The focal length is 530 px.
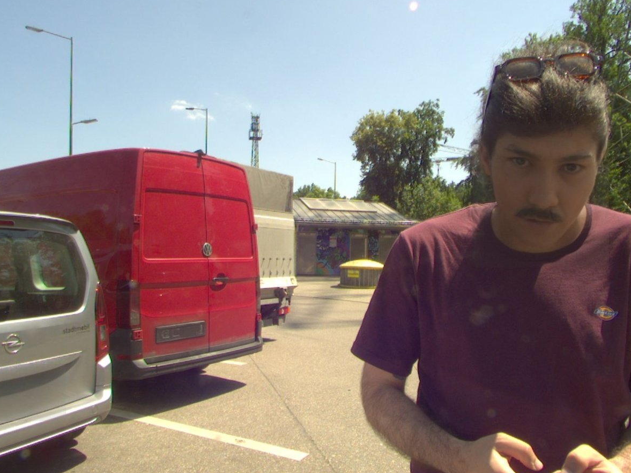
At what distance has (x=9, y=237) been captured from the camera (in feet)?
10.9

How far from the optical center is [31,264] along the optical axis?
4.09 m

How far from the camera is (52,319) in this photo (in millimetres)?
3446

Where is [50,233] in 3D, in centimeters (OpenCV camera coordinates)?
(-197, -2, 358)

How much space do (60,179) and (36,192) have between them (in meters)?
0.50

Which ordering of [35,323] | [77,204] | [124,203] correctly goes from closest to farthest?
[35,323] < [124,203] < [77,204]

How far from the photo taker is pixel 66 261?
146 inches

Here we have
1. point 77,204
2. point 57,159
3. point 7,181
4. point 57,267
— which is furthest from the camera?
point 7,181

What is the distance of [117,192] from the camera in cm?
494

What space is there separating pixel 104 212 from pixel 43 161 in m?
1.41

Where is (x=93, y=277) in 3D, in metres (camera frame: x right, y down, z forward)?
(-1.78, 0.30, 3.83)

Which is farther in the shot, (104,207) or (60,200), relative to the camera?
(60,200)

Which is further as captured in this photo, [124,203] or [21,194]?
[21,194]

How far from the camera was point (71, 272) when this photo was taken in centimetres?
377

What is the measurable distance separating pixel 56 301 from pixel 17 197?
3159mm

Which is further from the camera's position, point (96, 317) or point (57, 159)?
point (57, 159)

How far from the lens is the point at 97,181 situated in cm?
513

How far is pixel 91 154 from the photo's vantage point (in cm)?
528

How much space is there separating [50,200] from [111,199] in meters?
1.07

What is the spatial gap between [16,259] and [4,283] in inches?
29.8

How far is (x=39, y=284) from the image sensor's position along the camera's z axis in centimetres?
417

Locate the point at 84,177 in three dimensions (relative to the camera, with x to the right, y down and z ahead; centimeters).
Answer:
(-252, -59, 526)

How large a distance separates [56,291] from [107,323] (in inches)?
21.1
